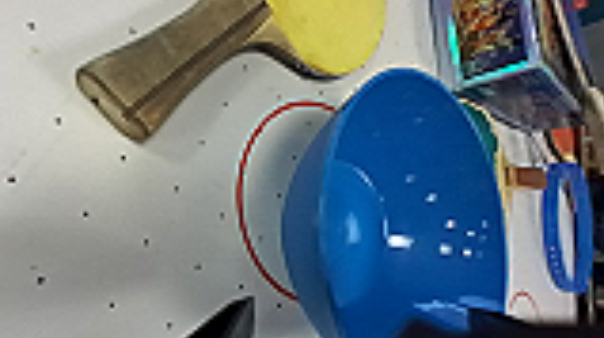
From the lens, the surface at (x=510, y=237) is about 41.0 centimetres away.
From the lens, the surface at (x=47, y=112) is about 13.1 centimetres away.
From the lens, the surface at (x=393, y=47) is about 29.7 centimetres away.
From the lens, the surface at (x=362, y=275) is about 22.6 centimetres away.
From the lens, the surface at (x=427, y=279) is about 22.3 centimetres away.
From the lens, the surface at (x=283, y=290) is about 18.9 centimetres away.
